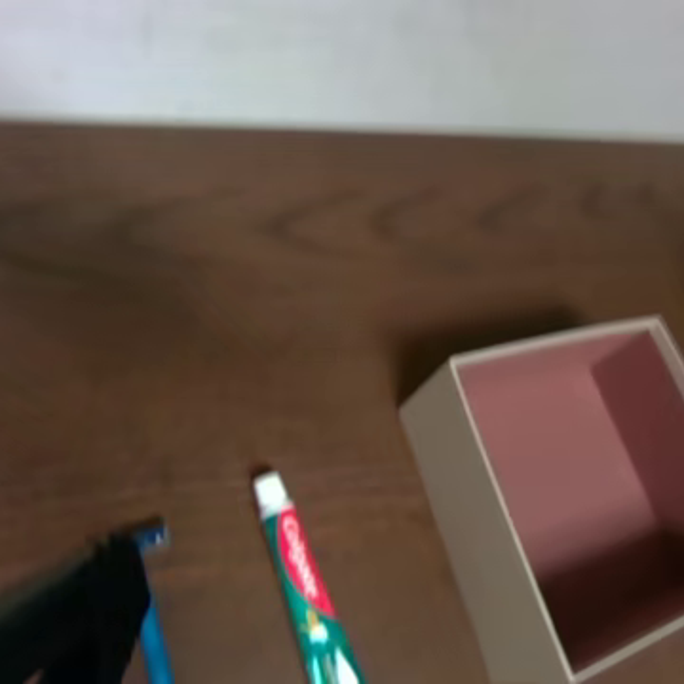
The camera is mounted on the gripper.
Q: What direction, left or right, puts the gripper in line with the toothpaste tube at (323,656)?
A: left
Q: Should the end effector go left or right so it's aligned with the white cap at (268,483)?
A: left
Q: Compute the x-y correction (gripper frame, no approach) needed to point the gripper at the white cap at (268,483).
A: left by 9.5cm, down by 17.4cm
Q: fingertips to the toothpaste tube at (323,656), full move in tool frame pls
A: left by 5.6cm, down by 24.5cm, forward by 16.7cm
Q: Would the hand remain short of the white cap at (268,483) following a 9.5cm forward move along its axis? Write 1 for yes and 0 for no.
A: 1
